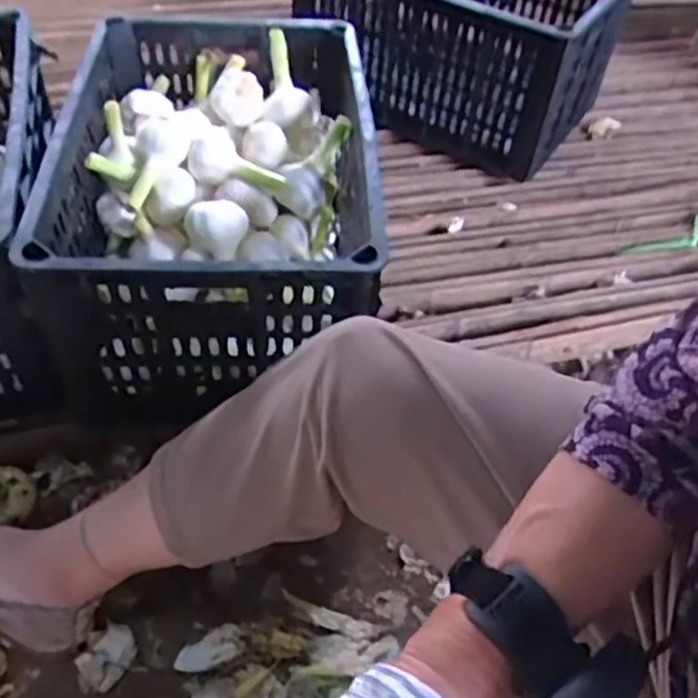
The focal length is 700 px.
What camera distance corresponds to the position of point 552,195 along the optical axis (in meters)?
1.04

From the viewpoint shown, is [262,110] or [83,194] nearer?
[83,194]

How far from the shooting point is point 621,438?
13.99 inches

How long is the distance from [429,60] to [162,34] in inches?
14.89

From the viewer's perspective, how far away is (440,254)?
3.082ft

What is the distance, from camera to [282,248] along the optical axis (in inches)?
29.62

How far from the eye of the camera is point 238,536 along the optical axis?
54.7 cm

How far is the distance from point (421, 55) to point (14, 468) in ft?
2.50

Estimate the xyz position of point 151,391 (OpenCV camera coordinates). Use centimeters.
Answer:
(-19.3, 4.1, 68.1)

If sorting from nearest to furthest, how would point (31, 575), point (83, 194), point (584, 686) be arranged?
point (584, 686) → point (31, 575) → point (83, 194)

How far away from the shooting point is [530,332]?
830mm

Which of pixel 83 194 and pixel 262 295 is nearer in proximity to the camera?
pixel 262 295

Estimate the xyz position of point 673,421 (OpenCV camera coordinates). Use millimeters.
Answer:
(159, 36, 344)

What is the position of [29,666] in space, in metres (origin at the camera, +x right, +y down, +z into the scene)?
(-0.289, 0.288, 0.629)

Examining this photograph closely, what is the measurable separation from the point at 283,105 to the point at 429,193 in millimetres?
302

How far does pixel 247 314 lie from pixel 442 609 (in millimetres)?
329

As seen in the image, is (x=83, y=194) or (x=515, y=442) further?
(x=83, y=194)

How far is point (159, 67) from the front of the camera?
2.817ft

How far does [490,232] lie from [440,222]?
0.236 ft

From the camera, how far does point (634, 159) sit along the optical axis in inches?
44.52

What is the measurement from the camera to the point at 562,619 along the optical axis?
0.34 m

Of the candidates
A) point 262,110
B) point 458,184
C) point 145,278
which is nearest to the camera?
point 145,278

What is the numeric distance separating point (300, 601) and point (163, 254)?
15.09 inches
